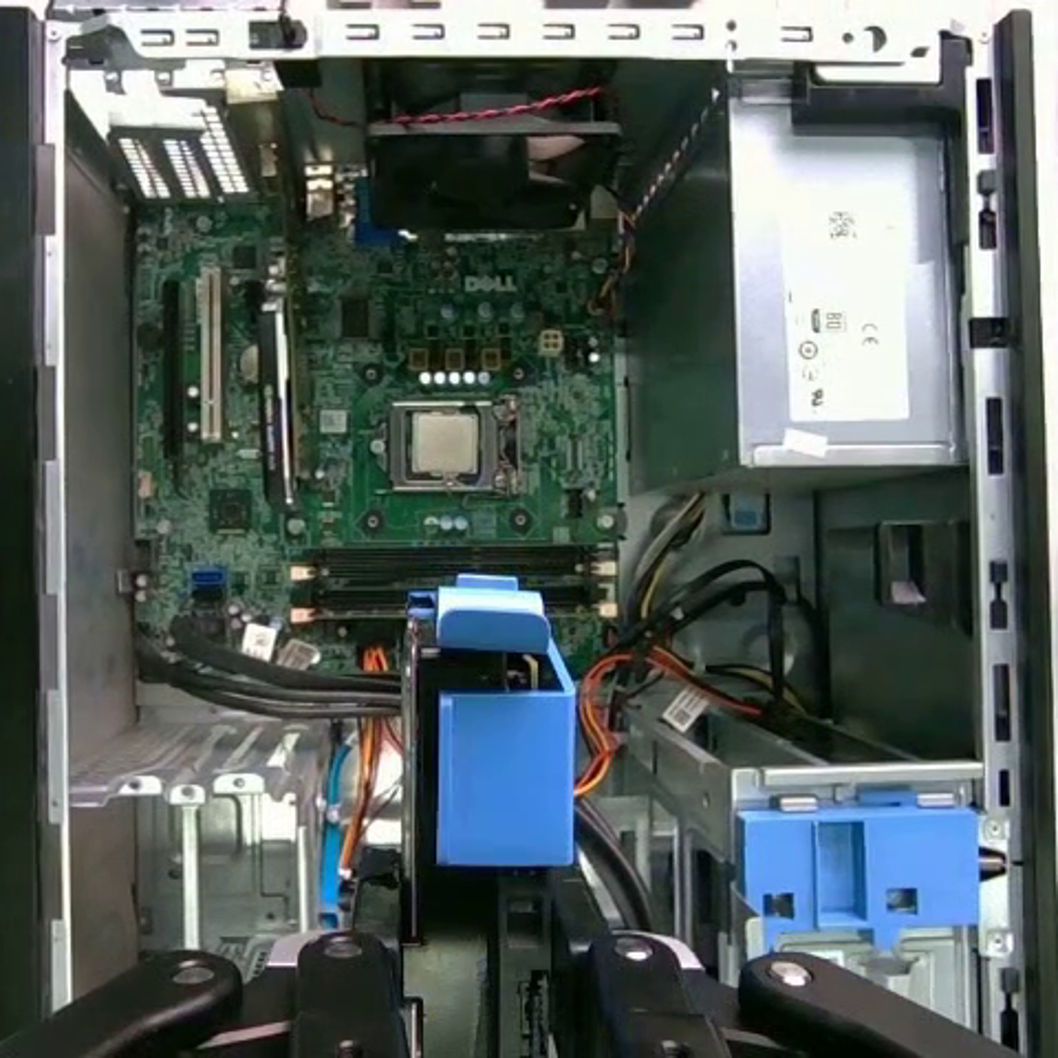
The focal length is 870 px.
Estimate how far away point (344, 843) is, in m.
0.38
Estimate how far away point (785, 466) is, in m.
0.30
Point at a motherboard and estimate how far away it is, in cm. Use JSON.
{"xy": [375, 408], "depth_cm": 44.2}
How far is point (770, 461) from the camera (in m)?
0.30
